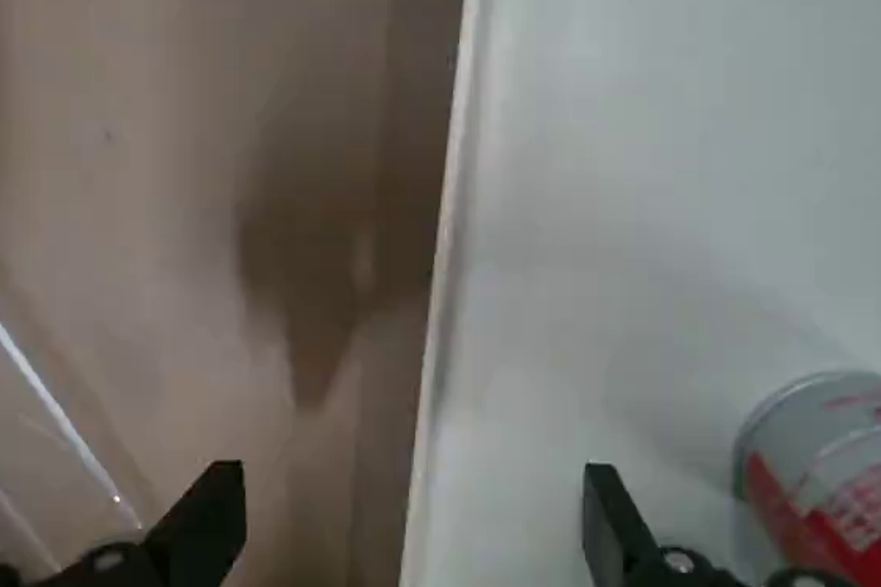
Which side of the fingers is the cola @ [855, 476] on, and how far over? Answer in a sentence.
The lateral offset of the cola @ [855, 476] from the gripper fingertips is 100 mm to the right.
